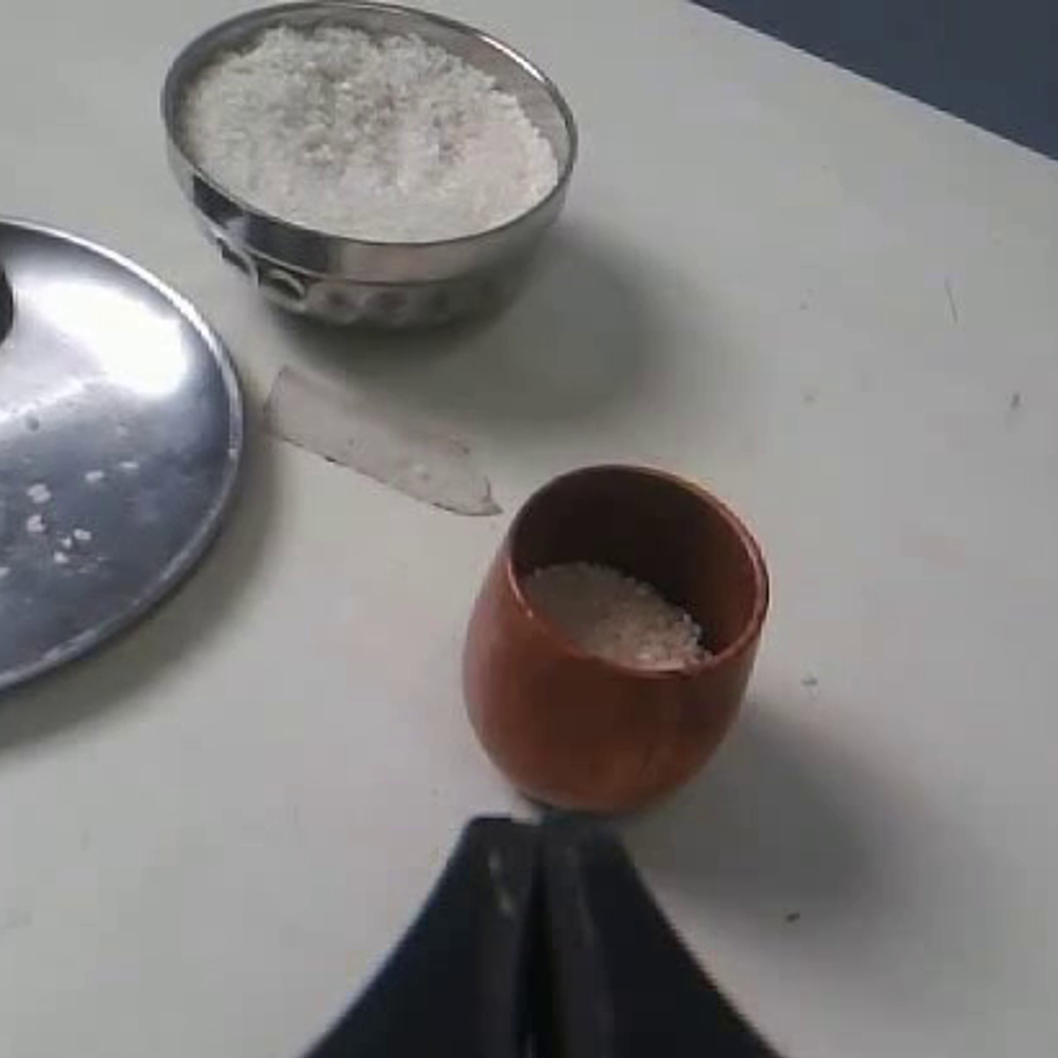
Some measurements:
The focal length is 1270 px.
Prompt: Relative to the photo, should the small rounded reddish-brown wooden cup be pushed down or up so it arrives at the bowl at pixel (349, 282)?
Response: up

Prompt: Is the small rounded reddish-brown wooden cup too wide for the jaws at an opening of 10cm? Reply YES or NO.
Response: NO

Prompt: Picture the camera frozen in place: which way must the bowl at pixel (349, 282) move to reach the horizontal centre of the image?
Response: right

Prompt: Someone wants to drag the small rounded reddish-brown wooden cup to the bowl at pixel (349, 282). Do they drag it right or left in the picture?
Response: left

